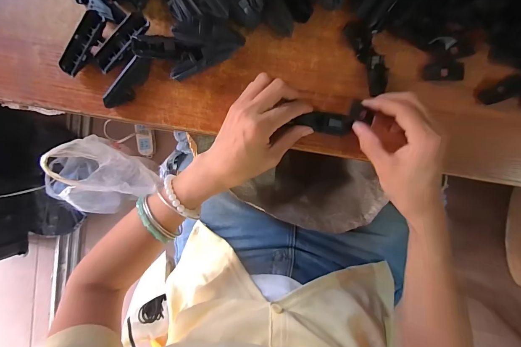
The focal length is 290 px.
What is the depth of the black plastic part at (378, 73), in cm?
30.1
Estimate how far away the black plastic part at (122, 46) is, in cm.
30.9
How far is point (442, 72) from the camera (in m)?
0.30
